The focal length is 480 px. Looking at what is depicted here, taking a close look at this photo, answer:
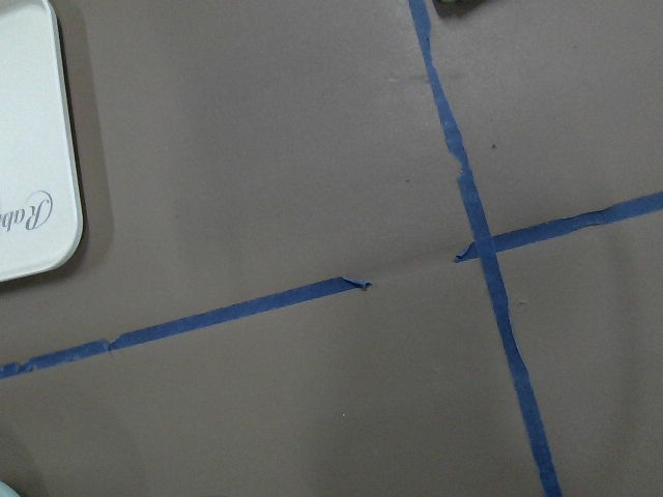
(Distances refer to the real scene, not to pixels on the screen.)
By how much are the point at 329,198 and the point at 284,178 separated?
34mm

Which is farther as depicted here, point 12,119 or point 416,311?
point 12,119

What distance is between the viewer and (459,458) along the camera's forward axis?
0.285m

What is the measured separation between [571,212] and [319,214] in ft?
0.497

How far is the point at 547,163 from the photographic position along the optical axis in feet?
0.930

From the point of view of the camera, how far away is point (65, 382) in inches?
13.70

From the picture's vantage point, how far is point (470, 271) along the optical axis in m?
0.290

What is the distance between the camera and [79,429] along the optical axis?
34.4 cm

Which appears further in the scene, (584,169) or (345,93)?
(345,93)

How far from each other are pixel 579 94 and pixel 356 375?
21.6 centimetres

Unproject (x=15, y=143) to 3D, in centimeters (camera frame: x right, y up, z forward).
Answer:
(-24.5, 8.0, 36.8)

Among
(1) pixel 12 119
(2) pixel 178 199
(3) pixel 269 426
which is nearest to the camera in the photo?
(3) pixel 269 426

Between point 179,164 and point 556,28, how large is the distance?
0.846 feet

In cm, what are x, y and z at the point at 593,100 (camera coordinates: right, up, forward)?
(15.2, 8.6, 28.0)

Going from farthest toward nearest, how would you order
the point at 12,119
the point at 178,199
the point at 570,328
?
the point at 12,119
the point at 178,199
the point at 570,328

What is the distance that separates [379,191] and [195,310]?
0.149 metres

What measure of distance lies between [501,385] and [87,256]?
11.68 inches

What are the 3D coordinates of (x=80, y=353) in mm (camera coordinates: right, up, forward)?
(-183, -77, 347)

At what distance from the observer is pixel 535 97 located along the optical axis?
0.287 meters

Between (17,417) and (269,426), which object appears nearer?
(269,426)

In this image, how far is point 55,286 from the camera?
355 millimetres

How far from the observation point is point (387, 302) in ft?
0.983

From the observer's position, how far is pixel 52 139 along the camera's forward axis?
1.181 ft
